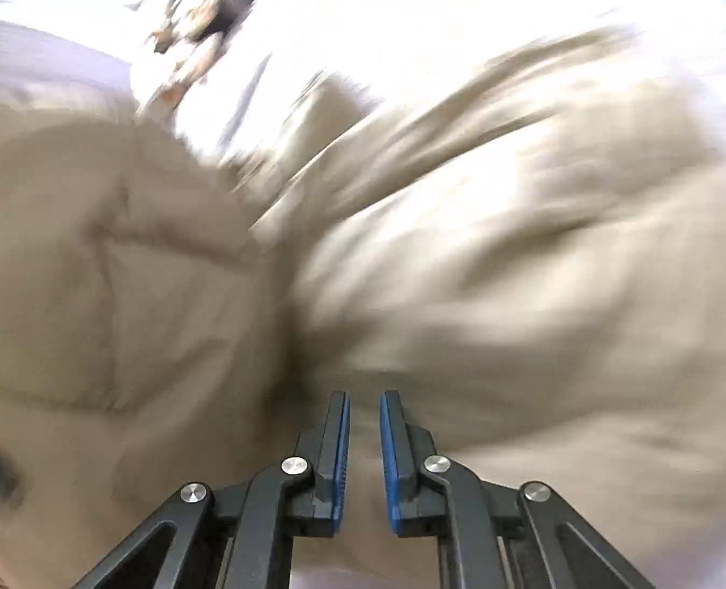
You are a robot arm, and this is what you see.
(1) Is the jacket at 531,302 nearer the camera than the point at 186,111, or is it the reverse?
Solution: the jacket at 531,302
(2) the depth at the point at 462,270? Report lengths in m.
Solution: 0.134 metres
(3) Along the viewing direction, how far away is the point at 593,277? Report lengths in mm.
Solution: 111 millimetres
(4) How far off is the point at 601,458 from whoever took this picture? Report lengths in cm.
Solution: 9.6 centimetres
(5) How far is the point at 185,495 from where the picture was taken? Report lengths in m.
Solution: 0.061 metres
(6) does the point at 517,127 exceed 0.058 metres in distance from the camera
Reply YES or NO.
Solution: YES
